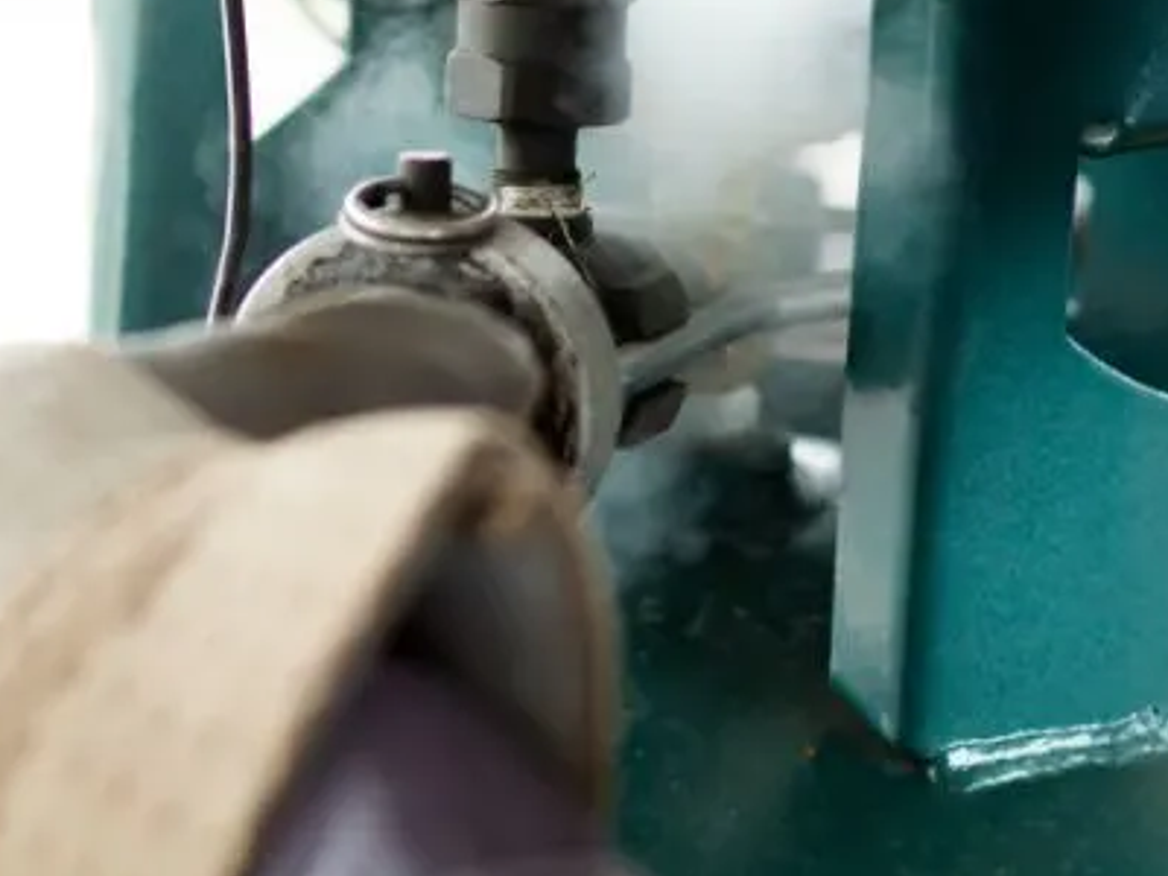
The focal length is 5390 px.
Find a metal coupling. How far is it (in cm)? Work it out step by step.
Position in the image: (471, 270)
Edge pixels: (343, 208), (623, 392)
Size in pixels = √((623 - 343)² + (392 - 208)²) = 335 px
Physical size ≈ 6.0 cm
Distance from the camera = focal length · physical size / size in pixels = 5390 · 6.0 / 335 = 96.5 cm
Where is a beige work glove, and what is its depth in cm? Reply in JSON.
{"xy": [167, 646], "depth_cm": 76.8}
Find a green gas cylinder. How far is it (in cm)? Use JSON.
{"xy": [976, 407], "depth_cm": 100.6}
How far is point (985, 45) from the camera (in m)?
0.98
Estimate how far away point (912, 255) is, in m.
1.00
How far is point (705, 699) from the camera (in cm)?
105.3
